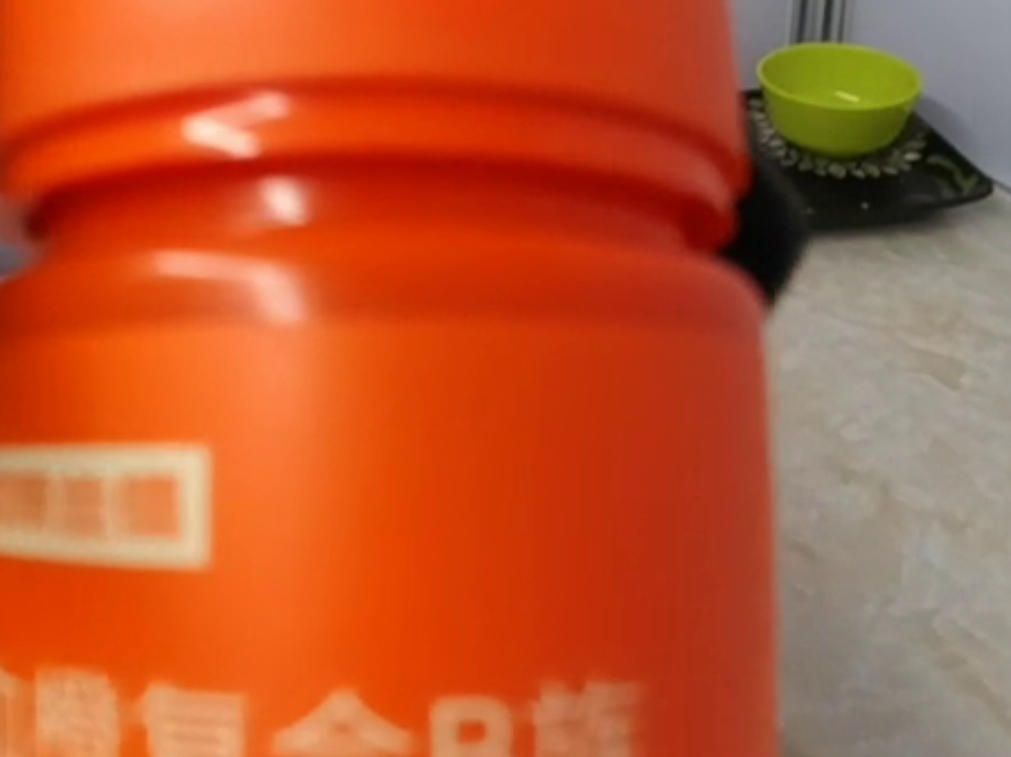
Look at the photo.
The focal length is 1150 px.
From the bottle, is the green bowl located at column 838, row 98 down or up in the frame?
up

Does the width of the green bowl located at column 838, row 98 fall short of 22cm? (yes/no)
yes

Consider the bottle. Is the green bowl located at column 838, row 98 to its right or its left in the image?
right

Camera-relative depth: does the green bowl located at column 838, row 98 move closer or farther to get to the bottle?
closer

